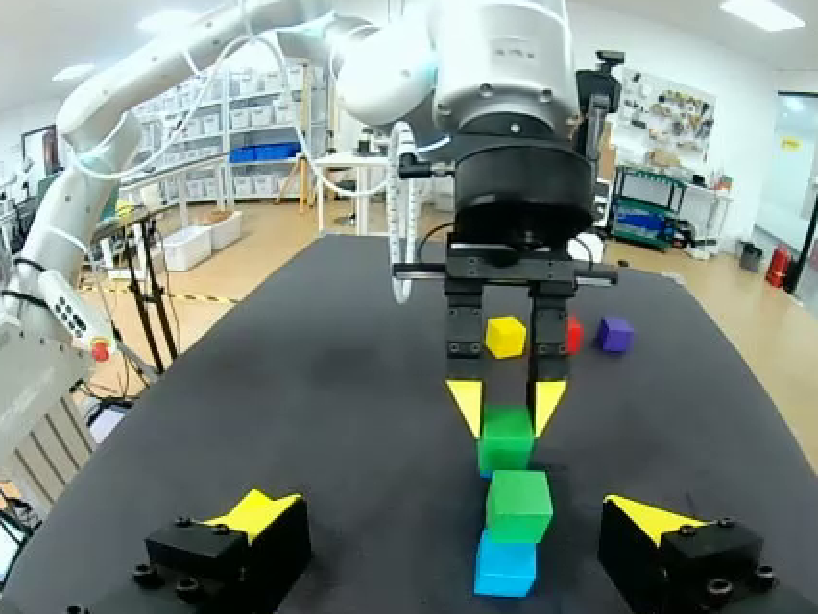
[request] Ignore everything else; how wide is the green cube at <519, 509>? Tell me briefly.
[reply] Close to 3.4cm.
